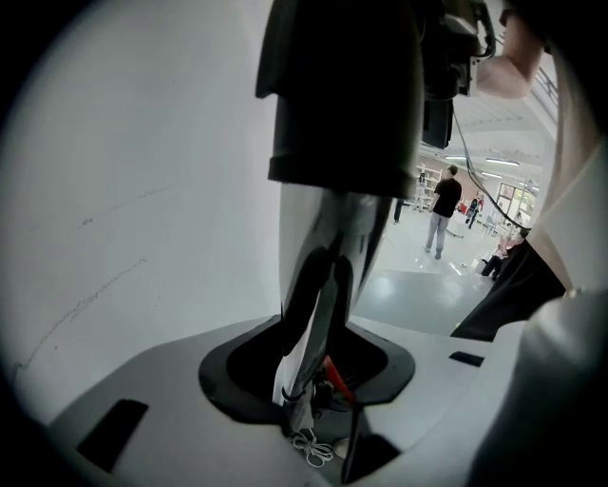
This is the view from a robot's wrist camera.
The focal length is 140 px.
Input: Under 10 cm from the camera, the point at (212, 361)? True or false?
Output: true
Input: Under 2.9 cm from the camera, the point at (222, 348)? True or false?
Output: false
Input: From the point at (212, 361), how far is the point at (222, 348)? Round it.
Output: approximately 1 cm
